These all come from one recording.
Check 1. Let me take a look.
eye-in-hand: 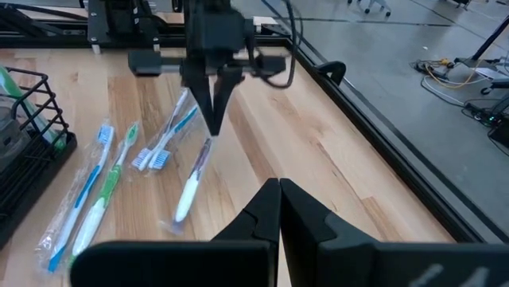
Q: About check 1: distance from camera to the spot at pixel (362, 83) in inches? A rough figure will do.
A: 96 inches
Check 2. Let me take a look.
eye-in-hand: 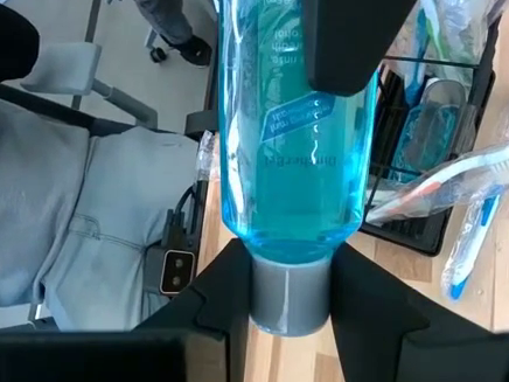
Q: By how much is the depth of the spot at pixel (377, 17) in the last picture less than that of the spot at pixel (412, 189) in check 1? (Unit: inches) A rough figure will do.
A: 13 inches
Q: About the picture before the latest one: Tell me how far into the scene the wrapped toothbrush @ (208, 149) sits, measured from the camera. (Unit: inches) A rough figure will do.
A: 15 inches
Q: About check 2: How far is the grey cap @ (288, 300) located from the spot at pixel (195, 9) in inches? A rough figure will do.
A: 63 inches
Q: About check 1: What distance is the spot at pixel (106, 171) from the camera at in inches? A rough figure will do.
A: 12 inches
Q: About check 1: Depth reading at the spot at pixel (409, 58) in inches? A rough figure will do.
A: 121 inches
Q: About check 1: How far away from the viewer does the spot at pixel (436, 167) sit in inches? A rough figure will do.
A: 71 inches
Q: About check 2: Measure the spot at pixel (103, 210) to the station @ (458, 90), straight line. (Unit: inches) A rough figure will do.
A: 26 inches
